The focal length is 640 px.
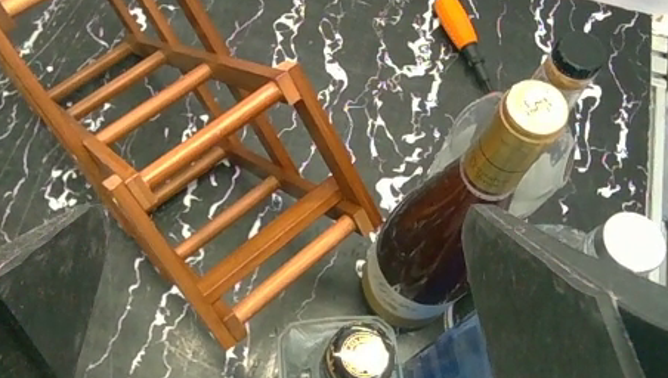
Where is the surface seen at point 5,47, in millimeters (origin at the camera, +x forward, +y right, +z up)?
(377, -204, 87)

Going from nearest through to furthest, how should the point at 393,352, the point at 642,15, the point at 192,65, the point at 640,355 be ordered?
the point at 640,355, the point at 393,352, the point at 192,65, the point at 642,15

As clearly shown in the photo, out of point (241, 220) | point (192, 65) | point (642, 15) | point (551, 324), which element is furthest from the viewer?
point (642, 15)

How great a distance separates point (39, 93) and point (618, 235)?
35.2 cm

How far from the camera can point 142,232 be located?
1.138 feet

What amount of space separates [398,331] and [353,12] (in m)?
0.336

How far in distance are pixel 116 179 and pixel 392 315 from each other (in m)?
0.262

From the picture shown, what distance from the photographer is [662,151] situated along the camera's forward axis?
65.6 centimetres

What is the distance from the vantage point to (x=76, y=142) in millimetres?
415

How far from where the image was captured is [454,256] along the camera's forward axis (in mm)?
394

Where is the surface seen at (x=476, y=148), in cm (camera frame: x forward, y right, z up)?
(31.5, 6.9, 2.0)

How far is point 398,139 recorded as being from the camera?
629mm

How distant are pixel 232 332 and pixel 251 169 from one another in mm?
186

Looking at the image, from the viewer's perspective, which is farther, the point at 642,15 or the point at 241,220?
the point at 642,15

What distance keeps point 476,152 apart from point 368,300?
25.4cm

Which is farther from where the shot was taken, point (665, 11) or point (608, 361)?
point (665, 11)

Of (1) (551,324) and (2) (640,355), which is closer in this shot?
(2) (640,355)

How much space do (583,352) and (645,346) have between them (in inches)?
0.65

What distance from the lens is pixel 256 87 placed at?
39.9 cm

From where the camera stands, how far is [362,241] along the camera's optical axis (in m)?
0.588

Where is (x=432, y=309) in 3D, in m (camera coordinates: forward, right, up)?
(0.474, 0.069, -0.085)

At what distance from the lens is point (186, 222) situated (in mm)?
579

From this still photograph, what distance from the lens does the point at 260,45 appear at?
0.658 metres
